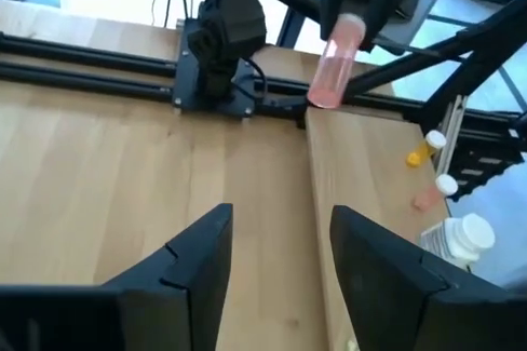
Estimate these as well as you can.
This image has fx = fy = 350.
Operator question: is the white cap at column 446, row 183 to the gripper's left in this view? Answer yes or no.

No

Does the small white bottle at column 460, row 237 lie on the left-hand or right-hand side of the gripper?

Right

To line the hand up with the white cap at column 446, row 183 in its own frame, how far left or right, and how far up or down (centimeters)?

Right by 23.3 centimeters / down by 12.2 centimeters

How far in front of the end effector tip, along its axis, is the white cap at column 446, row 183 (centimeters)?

30.4 centimeters

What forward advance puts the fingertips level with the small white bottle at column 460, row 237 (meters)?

0.233 meters

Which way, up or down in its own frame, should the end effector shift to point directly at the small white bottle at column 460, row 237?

Down

